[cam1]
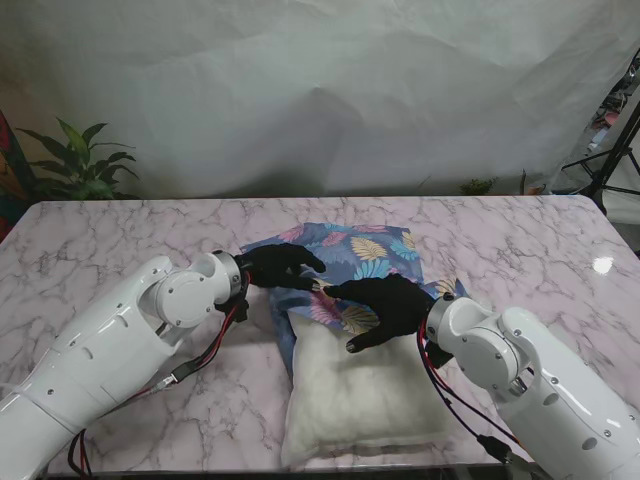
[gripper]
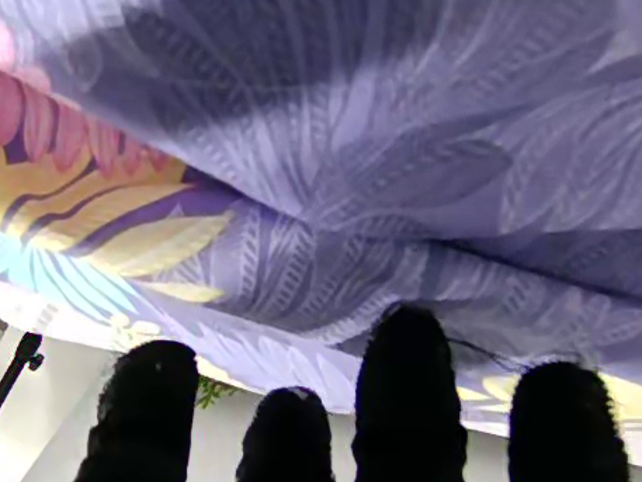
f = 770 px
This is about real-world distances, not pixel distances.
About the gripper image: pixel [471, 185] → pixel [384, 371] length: 0.03 meters
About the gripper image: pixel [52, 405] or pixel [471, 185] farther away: pixel [52, 405]
